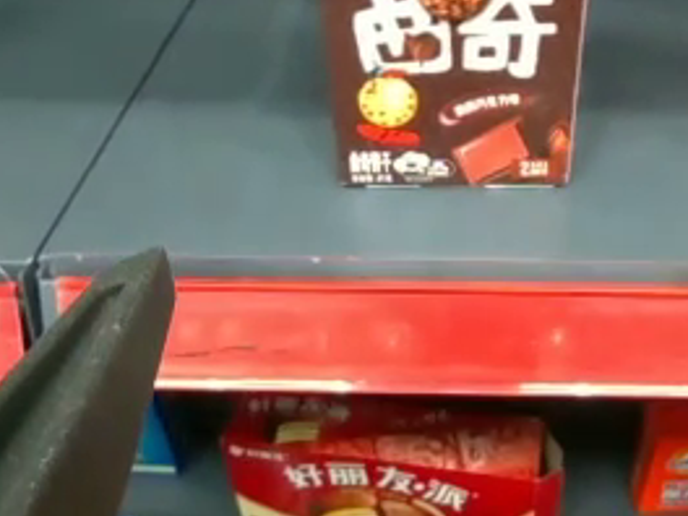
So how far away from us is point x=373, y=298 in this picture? about 0.27 m
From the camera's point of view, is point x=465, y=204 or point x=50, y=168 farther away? point x=50, y=168
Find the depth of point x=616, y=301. about 0.26 m
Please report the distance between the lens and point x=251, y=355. about 0.28 m
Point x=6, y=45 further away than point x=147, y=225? yes
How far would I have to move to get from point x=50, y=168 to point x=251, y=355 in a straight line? about 0.12 m
